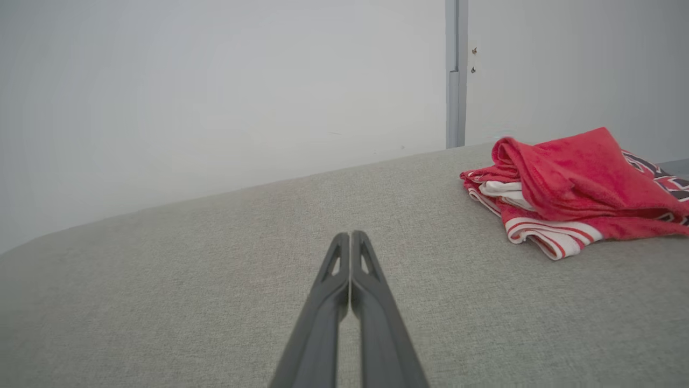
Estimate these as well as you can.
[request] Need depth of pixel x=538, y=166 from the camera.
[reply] Roughly 22.0 cm
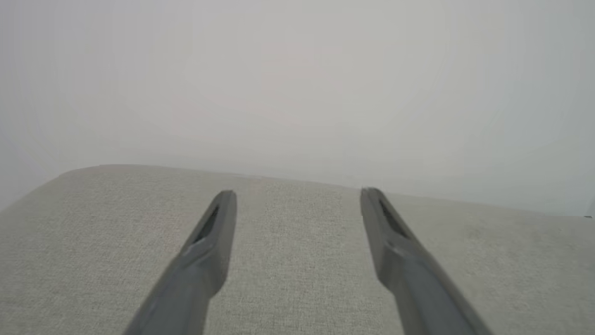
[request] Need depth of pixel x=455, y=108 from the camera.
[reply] Roughly 57.3 cm
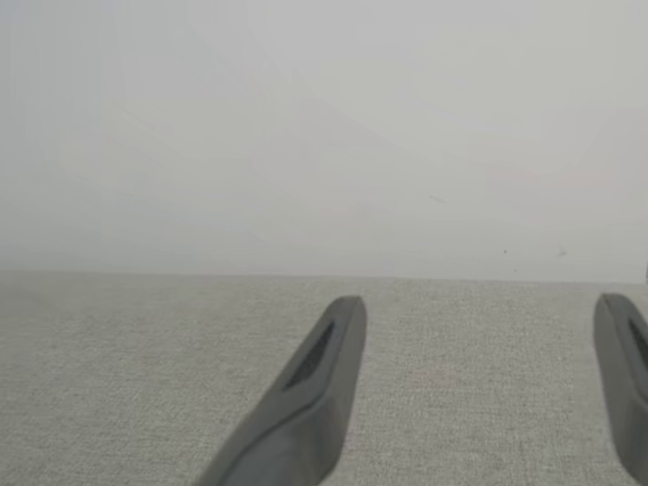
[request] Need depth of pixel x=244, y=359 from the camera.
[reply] Roughly 36.6 cm
